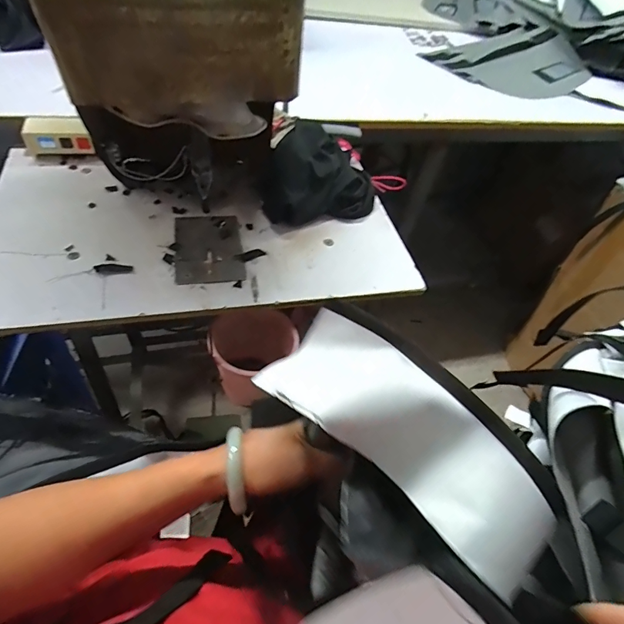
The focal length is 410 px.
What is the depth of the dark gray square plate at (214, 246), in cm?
59.8
